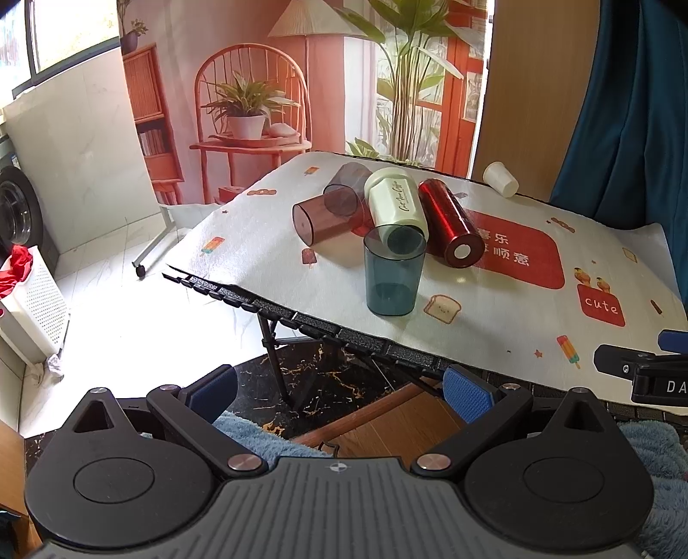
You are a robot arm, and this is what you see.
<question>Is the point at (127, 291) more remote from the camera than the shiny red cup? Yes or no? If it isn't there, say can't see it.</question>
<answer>yes</answer>
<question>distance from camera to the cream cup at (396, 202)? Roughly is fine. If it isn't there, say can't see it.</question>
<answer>roughly 443 mm</answer>
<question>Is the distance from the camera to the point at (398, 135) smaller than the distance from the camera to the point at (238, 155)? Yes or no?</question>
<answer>yes</answer>
